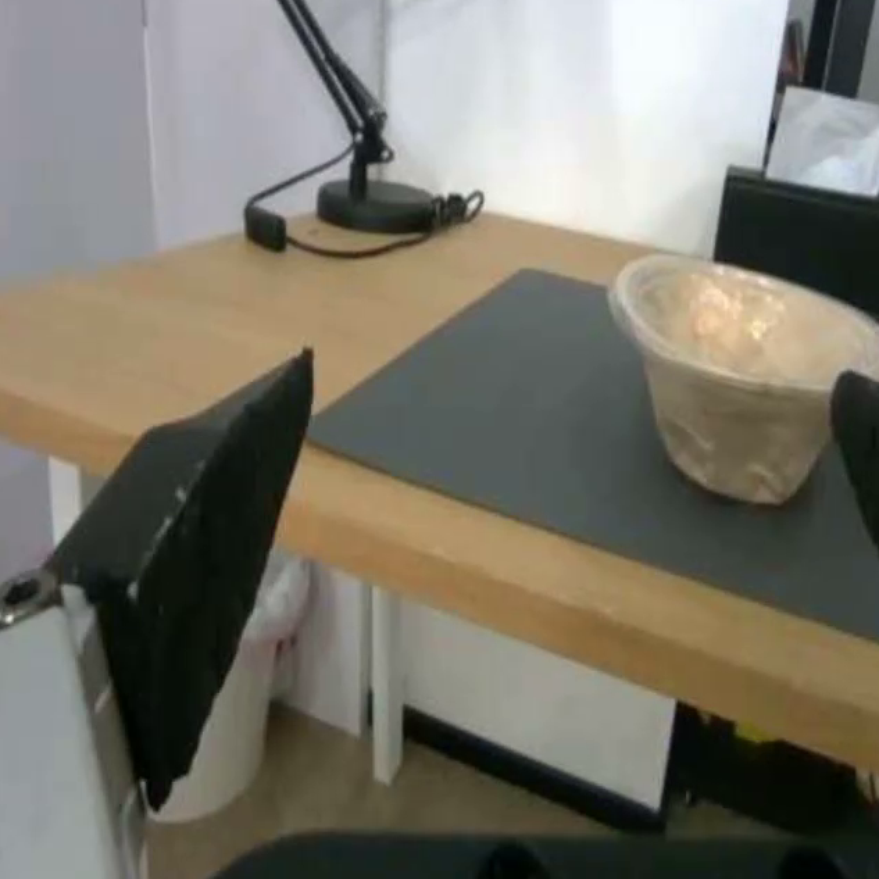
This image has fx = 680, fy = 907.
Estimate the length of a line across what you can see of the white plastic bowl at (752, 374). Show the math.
Physical span ~ 13.4 cm
Edges: (625, 266), (827, 438)
Span in pixels = sqrt((827 - 625)**2 + (438 - 266)**2) = 265 px
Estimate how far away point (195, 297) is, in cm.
52.8
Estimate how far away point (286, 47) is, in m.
0.972
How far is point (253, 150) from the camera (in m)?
1.027
